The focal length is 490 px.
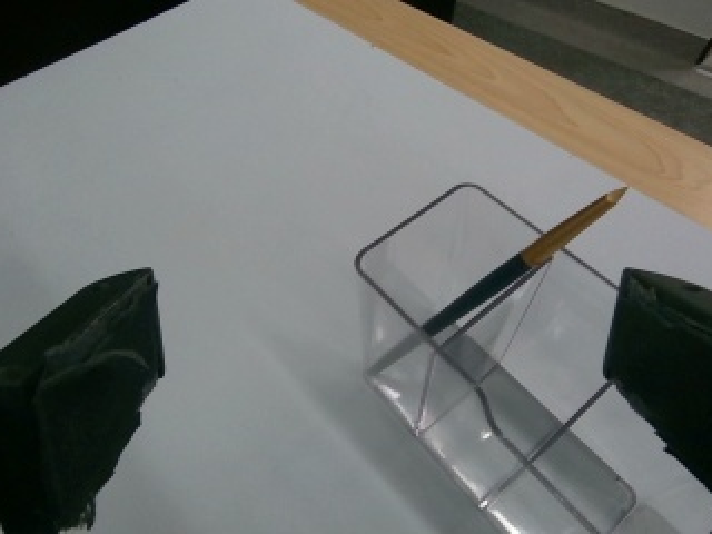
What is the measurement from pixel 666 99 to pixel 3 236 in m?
1.556

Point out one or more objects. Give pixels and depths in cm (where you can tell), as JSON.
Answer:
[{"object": "clear plastic box", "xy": [488, 368]}, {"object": "dark pencil", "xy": [517, 268], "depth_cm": 17.5}]

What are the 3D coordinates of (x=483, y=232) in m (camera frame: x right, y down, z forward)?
(0.051, -0.014, 0.197)

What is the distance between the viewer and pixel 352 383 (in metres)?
0.252

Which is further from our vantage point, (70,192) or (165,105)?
(165,105)

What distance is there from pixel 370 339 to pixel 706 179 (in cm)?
28.5

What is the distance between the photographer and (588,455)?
22.5cm

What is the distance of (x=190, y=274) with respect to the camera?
294mm

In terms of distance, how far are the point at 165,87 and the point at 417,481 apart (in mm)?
361

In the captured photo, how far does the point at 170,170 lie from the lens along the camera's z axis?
346 millimetres

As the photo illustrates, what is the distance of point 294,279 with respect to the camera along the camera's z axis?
29.0 cm

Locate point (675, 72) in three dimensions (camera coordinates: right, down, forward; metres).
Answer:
(0.906, -0.554, 1.400)

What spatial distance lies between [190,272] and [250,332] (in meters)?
0.060

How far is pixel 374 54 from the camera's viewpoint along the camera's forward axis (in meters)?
0.416

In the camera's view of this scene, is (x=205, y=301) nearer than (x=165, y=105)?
Yes

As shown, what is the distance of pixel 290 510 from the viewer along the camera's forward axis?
0.219 meters

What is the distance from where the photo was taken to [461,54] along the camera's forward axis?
44.7 cm

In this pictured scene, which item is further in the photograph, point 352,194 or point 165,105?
point 165,105
